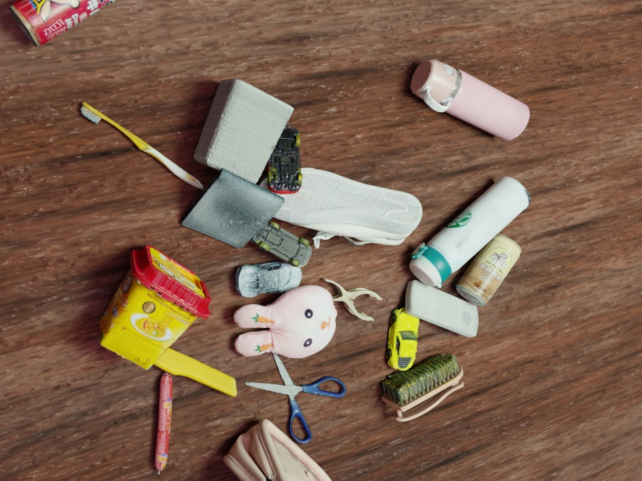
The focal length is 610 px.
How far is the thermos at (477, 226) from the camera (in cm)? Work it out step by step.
Edge pixels: (416, 278), (520, 183)
Real span parallel to the image plane ~ 23.0 cm
Span in the image = sqrt((520 - 416)**2 + (278 - 183)**2) = 141 px
Depth = focal length * real span / span in the image = 610 * 23.0 / 141 = 99.5 cm
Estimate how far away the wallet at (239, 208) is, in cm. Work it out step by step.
Edge pixels: (182, 223), (284, 200)
Real span parallel to the image plane ~ 14.2 cm
Span in the image = sqrt((284 - 182)**2 + (223 - 200)**2) = 105 px
Depth = focal length * real span / span in the image = 610 * 14.2 / 105 = 82.5 cm
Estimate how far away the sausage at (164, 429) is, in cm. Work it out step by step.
Edge pixels: (166, 372), (159, 473)
Real span parallel to the image plane ~ 14.4 cm
Span in the image = sqrt((166 - 159)**2 + (473 - 372)**2) = 101 px
Depth = focal length * real span / span in the image = 610 * 14.4 / 101 = 87.0 cm
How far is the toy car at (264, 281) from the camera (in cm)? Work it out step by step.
Edge pixels: (235, 282), (302, 275)
Real span parallel to the image plane ~ 9.8 cm
Span in the image = sqrt((302 - 235)**2 + (282 - 275)**2) = 67 px
Depth = focal length * real span / span in the image = 610 * 9.8 / 67 = 89.2 cm
